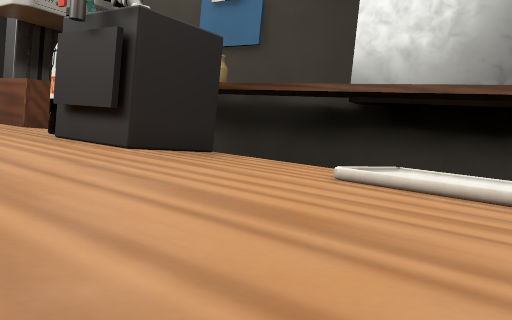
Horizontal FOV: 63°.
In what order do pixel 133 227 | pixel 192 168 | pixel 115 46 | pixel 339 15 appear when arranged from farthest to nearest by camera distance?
1. pixel 339 15
2. pixel 115 46
3. pixel 192 168
4. pixel 133 227

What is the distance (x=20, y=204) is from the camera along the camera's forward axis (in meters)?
0.147

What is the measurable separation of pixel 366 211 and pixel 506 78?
1.511m

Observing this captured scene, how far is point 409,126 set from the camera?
69.61 inches

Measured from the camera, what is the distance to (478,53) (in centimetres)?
150.1

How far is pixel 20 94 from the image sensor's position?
95.0 centimetres

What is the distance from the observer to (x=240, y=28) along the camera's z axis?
7.523 feet

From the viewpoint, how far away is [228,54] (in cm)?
236.8

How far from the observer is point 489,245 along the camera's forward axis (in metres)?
0.158

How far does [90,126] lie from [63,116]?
0.072 m

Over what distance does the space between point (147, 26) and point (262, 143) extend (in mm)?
1703

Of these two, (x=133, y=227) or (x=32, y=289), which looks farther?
(x=133, y=227)

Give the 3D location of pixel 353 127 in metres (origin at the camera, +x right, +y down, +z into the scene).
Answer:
(0.447, -0.149, 1.917)

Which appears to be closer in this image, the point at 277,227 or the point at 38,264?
the point at 38,264

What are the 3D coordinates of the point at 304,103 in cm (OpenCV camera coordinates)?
(24.0, -28.0, 207.1)

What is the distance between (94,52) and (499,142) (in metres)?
1.525

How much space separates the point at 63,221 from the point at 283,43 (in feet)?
6.962

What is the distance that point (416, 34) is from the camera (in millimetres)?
1630

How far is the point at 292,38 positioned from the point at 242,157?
164.7 cm

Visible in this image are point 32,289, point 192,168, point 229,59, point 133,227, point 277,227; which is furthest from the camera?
point 229,59

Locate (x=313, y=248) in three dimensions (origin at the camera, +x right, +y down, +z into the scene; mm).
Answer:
(17, 27, 127)

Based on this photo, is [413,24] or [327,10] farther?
[327,10]

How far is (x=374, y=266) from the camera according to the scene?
4.50 inches
